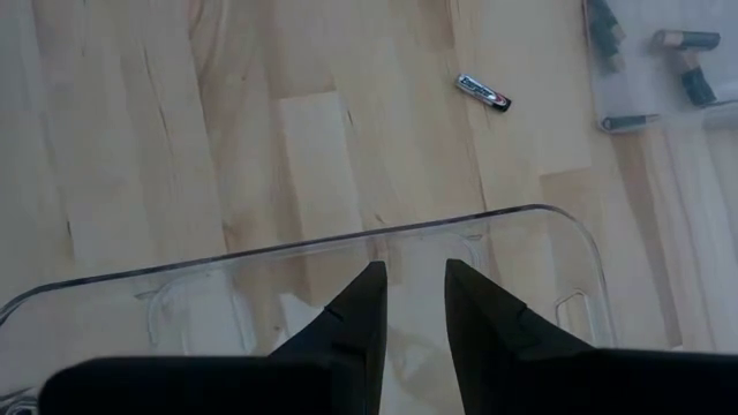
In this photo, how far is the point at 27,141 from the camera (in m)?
0.236

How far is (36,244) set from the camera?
0.234 meters

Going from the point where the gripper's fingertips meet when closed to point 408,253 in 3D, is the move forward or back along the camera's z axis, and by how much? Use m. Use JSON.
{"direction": "forward", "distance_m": 0.156}

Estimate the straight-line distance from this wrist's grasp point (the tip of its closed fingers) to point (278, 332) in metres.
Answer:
0.172

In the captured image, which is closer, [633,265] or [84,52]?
[84,52]

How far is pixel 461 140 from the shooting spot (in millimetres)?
275

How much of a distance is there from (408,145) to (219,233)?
0.143 metres

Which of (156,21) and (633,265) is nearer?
(156,21)

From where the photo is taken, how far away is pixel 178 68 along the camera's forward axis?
251mm

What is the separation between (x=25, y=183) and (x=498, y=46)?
33.5cm

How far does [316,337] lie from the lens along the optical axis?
64 millimetres

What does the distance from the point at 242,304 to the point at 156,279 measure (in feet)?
0.189

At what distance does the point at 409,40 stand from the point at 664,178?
0.229m

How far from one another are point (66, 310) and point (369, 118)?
0.761ft

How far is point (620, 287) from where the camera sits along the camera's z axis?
0.286 m

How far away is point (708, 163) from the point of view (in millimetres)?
302

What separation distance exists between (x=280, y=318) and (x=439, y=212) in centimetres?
13.2

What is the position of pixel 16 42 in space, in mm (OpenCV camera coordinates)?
(-228, -107, 238)

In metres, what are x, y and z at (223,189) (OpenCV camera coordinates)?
(-0.101, -0.013, 0.251)

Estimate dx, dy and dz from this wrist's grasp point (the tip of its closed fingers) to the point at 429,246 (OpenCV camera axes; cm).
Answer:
(2.9, 0.8, 15.8)

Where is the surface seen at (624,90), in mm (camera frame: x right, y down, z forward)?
(199, -94, 295)

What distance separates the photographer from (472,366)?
0.275 feet

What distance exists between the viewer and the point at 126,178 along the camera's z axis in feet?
0.797

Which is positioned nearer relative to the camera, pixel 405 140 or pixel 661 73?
pixel 405 140

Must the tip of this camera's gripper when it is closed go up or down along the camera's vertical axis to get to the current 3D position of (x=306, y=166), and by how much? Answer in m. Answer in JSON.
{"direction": "up", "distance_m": 0.048}
